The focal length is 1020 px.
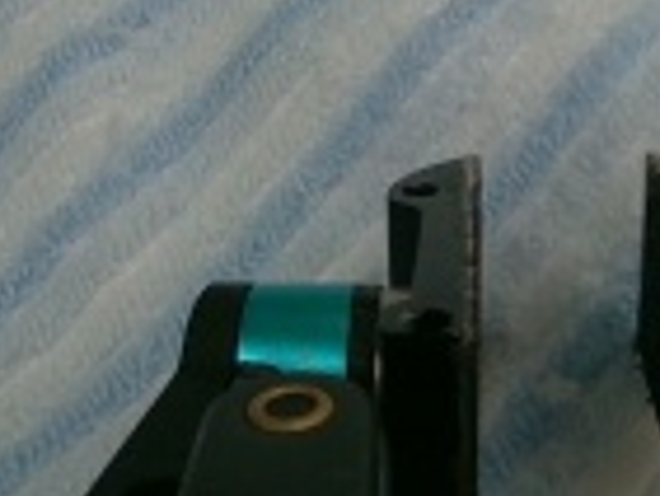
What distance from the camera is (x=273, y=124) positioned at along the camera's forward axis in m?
0.129

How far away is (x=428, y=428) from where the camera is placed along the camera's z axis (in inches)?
2.98

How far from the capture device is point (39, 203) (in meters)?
0.128

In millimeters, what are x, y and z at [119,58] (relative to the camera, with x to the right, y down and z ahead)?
(-27, -25, 137)

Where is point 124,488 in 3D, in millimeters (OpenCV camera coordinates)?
(-14, 16, 71)

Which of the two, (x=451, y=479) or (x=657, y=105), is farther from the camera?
(x=657, y=105)

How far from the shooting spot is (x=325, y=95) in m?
0.130

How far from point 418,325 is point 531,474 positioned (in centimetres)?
3.7

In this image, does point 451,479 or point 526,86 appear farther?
point 526,86

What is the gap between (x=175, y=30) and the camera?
0.138 metres

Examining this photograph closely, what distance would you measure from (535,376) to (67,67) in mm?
74

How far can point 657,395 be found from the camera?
0.103 metres

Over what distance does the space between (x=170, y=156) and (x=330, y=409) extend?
0.067 metres

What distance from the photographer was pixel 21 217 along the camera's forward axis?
0.419 feet

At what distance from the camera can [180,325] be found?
118 millimetres

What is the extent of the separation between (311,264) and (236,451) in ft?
0.180

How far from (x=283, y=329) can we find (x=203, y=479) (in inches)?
0.78

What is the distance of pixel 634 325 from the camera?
110 millimetres

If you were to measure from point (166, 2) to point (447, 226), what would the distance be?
2.80 inches

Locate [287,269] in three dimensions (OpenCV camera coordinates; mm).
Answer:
(-4, 2, 119)
